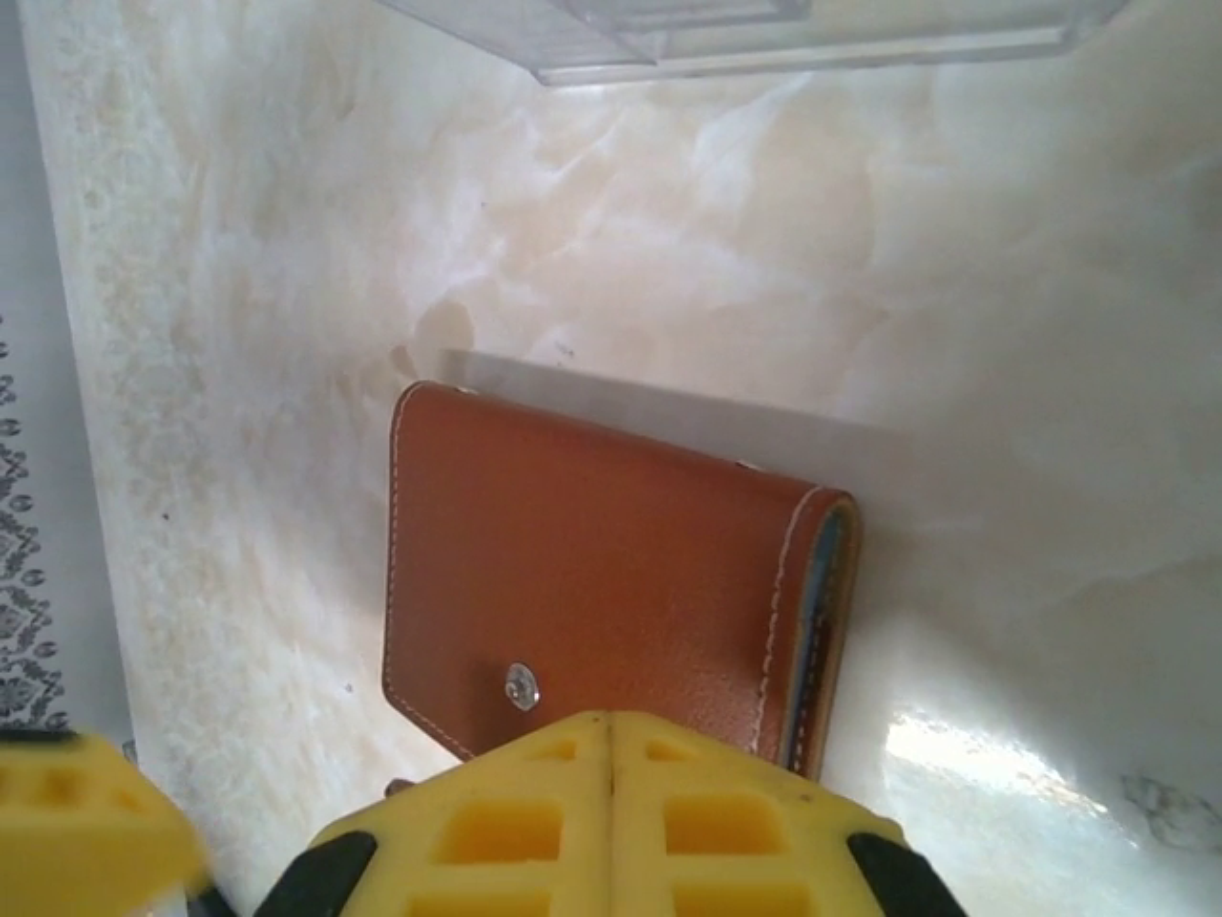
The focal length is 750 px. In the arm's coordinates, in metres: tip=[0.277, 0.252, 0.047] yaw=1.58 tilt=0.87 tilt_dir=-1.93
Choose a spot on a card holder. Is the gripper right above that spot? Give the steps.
Card holder: at (592, 574)
Going straight down, the gripper lands at: (709, 704)
Error right in the image ≈ -0.024 m
Error up in the image ≈ 0.013 m
Image right, in the arm's axes = (cos(yaw), sin(yaw)) = (cos(1.58), sin(1.58)) = (-0.009, 1.000)
Image up, in the arm's axes = (-sin(yaw), cos(yaw)) = (-1.000, -0.009)
Move = error right × image right + error up × image up = -0.024 × (-0.009, 1.000) + 0.013 × (-1.000, -0.009) = (-0.013, -0.024) m
New position = tip + move = (0.277, 0.252) + (-0.013, -0.024) = (0.264, 0.228) m
Length of the move = √((-0.013)² + (-0.024)²) = 0.027 m
Lined up (within 0.02 m)? 0.027 ≥ 0.02, so no
